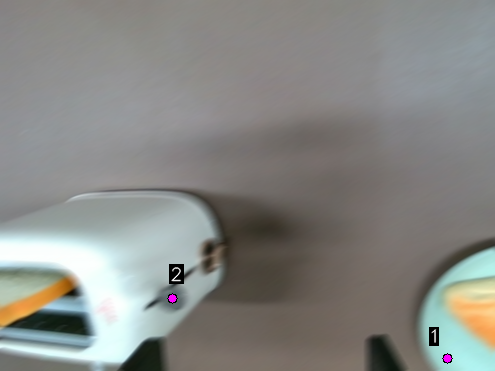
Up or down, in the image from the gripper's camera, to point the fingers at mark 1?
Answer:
down
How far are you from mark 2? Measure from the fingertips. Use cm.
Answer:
around 17.1 cm
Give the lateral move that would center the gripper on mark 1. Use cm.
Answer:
18.6 cm to the right
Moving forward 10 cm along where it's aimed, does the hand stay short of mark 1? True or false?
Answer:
true
